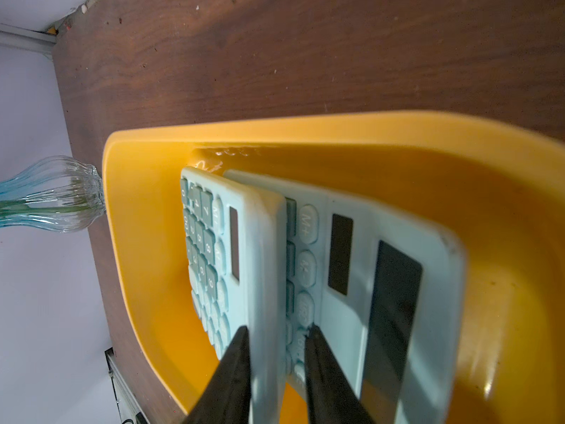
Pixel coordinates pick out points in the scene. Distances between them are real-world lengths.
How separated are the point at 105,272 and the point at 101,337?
267 millimetres

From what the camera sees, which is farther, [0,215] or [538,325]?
[0,215]

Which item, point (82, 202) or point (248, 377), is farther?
point (82, 202)

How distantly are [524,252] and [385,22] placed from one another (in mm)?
94

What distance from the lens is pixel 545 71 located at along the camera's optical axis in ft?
0.244

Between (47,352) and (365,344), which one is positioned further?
(47,352)

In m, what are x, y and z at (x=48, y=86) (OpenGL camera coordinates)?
(-0.453, 0.227, -0.438)

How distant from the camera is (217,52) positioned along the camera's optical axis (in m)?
0.154

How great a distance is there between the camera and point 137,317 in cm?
18.1

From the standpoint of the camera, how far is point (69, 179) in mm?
347

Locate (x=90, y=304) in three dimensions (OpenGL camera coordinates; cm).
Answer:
(-50.1, -22.4, -60.6)

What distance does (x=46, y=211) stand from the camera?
331 millimetres

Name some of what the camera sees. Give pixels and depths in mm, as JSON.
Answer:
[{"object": "calculator", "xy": [257, 256], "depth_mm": 76}, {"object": "storage box", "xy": [301, 124], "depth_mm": 53}]

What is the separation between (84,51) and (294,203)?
1.205ft

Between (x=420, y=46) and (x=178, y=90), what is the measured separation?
0.563 ft

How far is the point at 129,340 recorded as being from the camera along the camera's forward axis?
0.503 meters

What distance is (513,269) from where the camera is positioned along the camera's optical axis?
0.085 m

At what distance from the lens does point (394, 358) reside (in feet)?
0.262
